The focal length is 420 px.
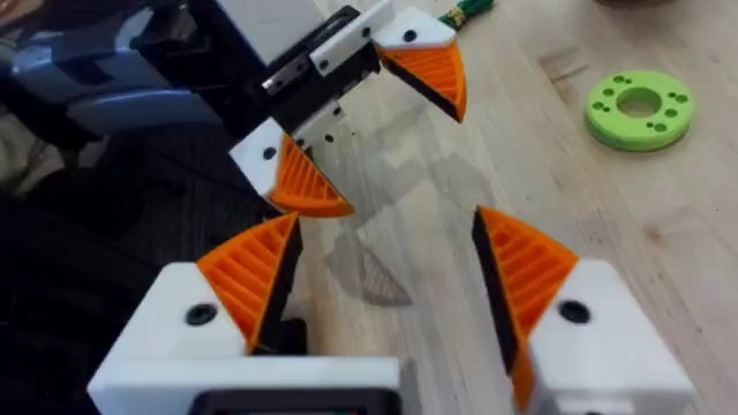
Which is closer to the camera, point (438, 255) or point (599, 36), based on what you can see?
point (438, 255)

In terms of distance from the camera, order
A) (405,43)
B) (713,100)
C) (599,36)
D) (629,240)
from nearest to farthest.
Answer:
(405,43) < (629,240) < (713,100) < (599,36)

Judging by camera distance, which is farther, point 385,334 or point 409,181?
point 409,181

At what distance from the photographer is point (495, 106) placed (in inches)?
18.70

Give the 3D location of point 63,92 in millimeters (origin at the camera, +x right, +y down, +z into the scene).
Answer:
(-334, -117, 454)

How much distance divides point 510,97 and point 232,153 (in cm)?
31.9

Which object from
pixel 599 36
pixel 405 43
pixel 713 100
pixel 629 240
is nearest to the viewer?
pixel 405 43

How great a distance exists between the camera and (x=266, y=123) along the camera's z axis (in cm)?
30.5

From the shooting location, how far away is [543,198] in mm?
404

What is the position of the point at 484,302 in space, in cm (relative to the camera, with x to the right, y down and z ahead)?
(9.8, 9.0, 37.4)

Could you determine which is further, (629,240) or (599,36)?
(599,36)

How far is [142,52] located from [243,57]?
10.7cm

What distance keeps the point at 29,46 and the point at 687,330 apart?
0.662 m

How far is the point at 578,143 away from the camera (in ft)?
1.386

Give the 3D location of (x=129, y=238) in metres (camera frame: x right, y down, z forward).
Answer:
(-1.054, 0.159, 1.820)

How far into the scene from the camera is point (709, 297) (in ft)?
1.064

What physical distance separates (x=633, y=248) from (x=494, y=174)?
0.140 meters

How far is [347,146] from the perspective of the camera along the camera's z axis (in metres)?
0.512

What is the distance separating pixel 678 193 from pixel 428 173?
0.227 meters

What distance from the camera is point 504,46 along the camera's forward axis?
1.690ft

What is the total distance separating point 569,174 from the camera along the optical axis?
40.8 cm

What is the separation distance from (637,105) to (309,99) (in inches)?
12.89

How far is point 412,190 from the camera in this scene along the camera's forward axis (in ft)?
1.487
